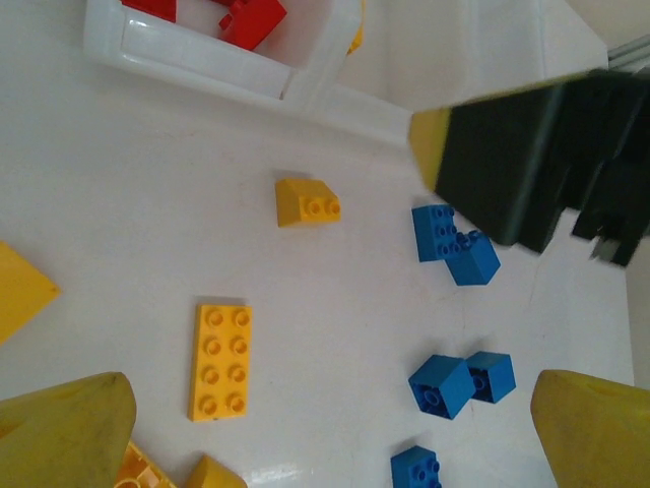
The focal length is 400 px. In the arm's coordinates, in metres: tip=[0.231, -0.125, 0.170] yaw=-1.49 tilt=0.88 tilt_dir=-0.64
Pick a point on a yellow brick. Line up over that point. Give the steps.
Yellow brick: at (27, 290)
Where the gripper would land: (154, 348)
Error right in the image: about -0.059 m
Error up in the image: about 0.029 m
Image right, in the arm's axes = (cos(yaw), sin(yaw)) = (cos(-1.49), sin(-1.49)) = (0.081, -0.997)
Image up, in the arm's axes = (-sin(yaw), cos(yaw)) = (0.997, 0.081)
Move = error right * image right + error up * image up = -0.059 * (0.081, -0.997) + 0.029 * (0.997, 0.081) = (0.024, 0.061) m
Target = tip + move = (0.231, -0.125) + (0.024, 0.061) = (0.255, -0.064) m
Distance to move = sqrt(0.024^2 + 0.061^2) = 0.066 m
Lined up already (within 0.02 m)? 0.066 >= 0.02, so no
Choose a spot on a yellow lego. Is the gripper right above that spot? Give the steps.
Yellow lego: at (221, 334)
Where the gripper would land: (154, 348)
Error right in the image: about 0.035 m
Error up in the image: about 0.006 m
Image right, in the arm's axes = (cos(yaw), sin(yaw)) = (cos(-1.49), sin(-1.49)) = (0.081, -0.997)
Image up, in the arm's axes = (-sin(yaw), cos(yaw)) = (0.997, 0.081)
Move = error right * image right + error up * image up = 0.035 * (0.081, -0.997) + 0.006 * (0.997, 0.081) = (0.009, -0.034) m
Target = tip + move = (0.231, -0.125) + (0.009, -0.034) = (0.240, -0.159) m
Distance to move = sqrt(0.009^2 + (-0.034)^2) = 0.035 m
Lined up (within 0.02 m)? 0.035 >= 0.02, so no
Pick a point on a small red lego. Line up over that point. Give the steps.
Small red lego: at (251, 19)
Where the gripper would land: (154, 348)
Error right in the image: about 0.035 m
Error up in the image: about 0.192 m
Image right, in the arm's axes = (cos(yaw), sin(yaw)) = (cos(-1.49), sin(-1.49)) = (0.081, -0.997)
Image up, in the arm's axes = (-sin(yaw), cos(yaw)) = (0.997, 0.081)
Move = error right * image right + error up * image up = 0.035 * (0.081, -0.997) + 0.192 * (0.997, 0.081) = (0.194, -0.019) m
Target = tip + move = (0.231, -0.125) + (0.194, -0.019) = (0.425, -0.144) m
Distance to move = sqrt(0.194^2 + (-0.019)^2) = 0.195 m
Lined up already (within 0.02 m)? 0.195 >= 0.02, so no
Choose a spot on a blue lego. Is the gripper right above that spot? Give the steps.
Blue lego: at (441, 385)
Where the gripper would land: (154, 348)
Error right in the image: about 0.203 m
Error up in the image: about -0.038 m
Image right, in the arm's axes = (cos(yaw), sin(yaw)) = (cos(-1.49), sin(-1.49)) = (0.081, -0.997)
Image up, in the arm's axes = (-sin(yaw), cos(yaw)) = (0.997, 0.081)
Move = error right * image right + error up * image up = 0.203 * (0.081, -0.997) + (-0.038) * (0.997, 0.081) = (-0.021, -0.205) m
Target = tip + move = (0.231, -0.125) + (-0.021, -0.205) = (0.210, -0.330) m
Distance to move = sqrt((-0.021)^2 + (-0.205)^2) = 0.206 m
Lined up (within 0.02 m)? 0.206 >= 0.02, so no
